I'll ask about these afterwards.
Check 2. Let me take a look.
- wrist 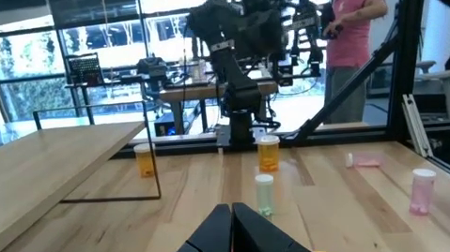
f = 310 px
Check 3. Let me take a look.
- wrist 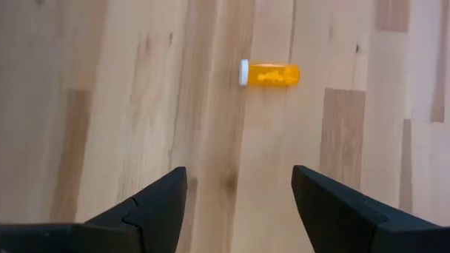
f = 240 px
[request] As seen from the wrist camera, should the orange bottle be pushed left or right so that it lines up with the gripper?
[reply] left
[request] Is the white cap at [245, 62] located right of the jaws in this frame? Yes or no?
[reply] yes
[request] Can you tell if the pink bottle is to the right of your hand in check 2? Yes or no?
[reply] yes
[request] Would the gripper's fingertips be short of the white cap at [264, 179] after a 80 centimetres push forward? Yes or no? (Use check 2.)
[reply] no
